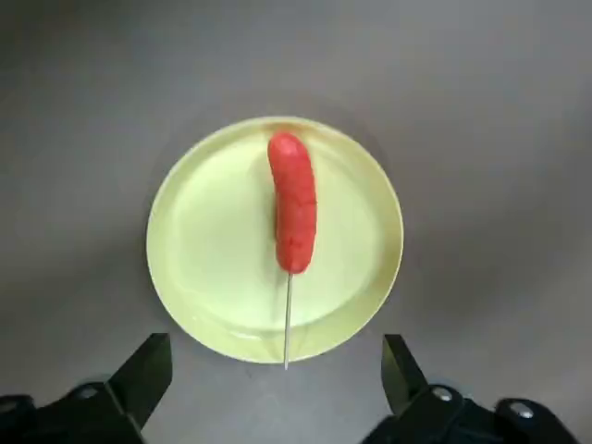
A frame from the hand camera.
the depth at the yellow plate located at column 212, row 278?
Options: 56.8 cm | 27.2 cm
27.2 cm
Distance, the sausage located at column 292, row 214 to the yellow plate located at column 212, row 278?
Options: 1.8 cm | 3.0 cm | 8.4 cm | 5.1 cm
8.4 cm
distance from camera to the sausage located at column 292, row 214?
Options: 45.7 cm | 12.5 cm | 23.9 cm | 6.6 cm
23.9 cm
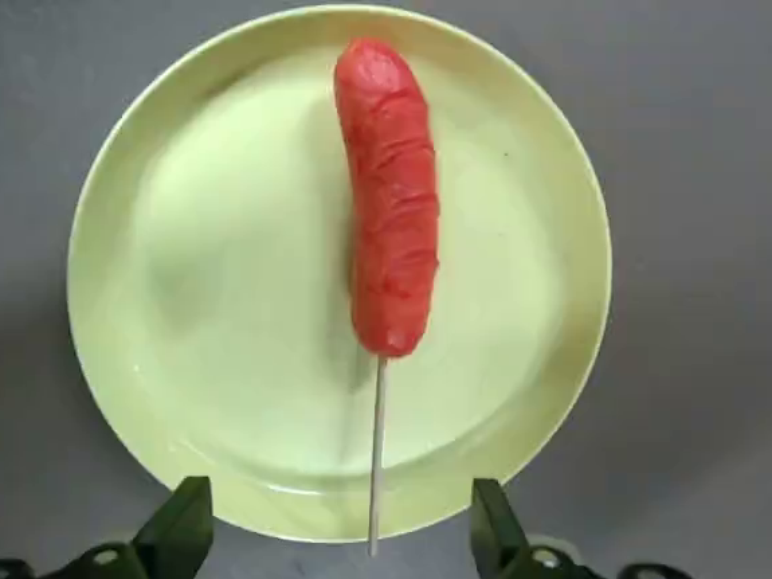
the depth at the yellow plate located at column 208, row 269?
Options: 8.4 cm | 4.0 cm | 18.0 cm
18.0 cm
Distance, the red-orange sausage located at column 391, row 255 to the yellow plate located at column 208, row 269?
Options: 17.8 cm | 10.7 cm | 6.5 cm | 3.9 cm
6.5 cm
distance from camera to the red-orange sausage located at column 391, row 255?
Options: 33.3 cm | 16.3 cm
16.3 cm
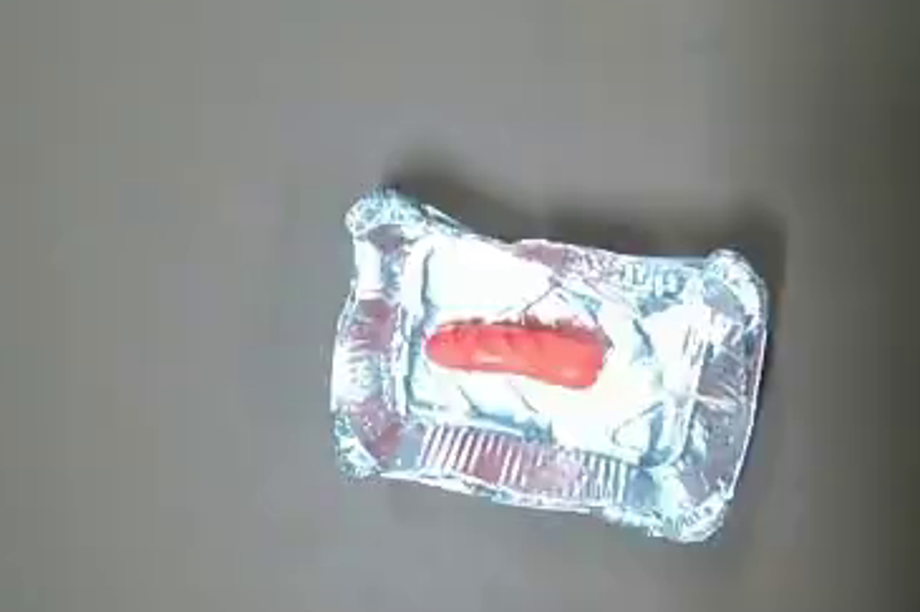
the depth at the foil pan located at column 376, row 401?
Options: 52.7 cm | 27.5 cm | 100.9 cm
52.7 cm
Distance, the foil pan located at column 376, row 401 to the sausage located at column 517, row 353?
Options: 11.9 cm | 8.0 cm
8.0 cm
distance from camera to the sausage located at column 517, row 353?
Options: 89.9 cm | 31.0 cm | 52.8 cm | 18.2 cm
52.8 cm
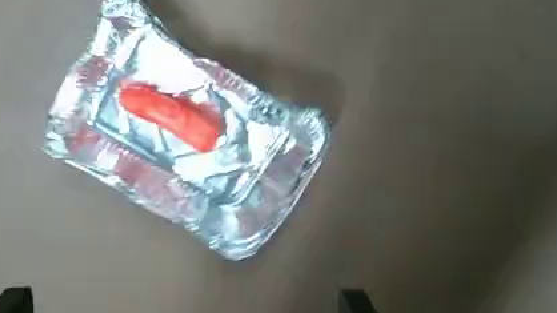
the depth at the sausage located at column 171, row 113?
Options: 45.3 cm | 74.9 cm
45.3 cm
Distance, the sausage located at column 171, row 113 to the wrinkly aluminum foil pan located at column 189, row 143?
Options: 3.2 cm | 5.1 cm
3.2 cm
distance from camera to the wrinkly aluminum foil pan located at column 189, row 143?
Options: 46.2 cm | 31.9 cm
46.2 cm
